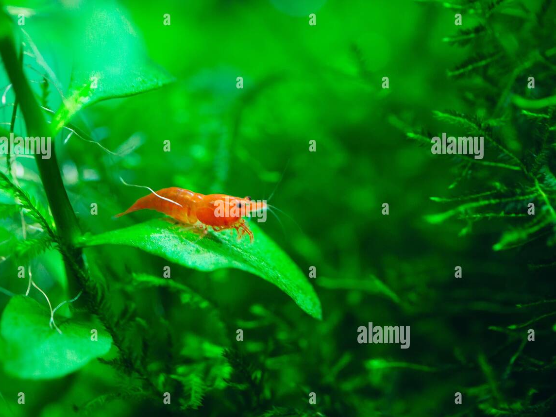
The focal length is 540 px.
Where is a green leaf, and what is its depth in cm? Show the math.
Position in the image: (216, 255)
Edges: (82, 238), (318, 298)
Apparent size = sqrt((318 - 82)^2 + (298 - 238)^2) = 244 px
Physical size: about 3.4 cm
Depth = focal length * physical size / apparent size = 540 * 3.4 / 244 = 7.5 cm
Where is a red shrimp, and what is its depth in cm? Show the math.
Position in the image: (201, 209)
Edges: (116, 214), (265, 208)
Apparent size = sqrt((265 - 116)^2 + (214 - 208)^2) = 149 px
Physical size: about 2.3 cm
Depth = focal length * physical size / apparent size = 540 * 2.3 / 149 = 8.3 cm
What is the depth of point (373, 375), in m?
0.098
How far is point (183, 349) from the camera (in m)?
0.097
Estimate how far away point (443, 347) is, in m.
0.106
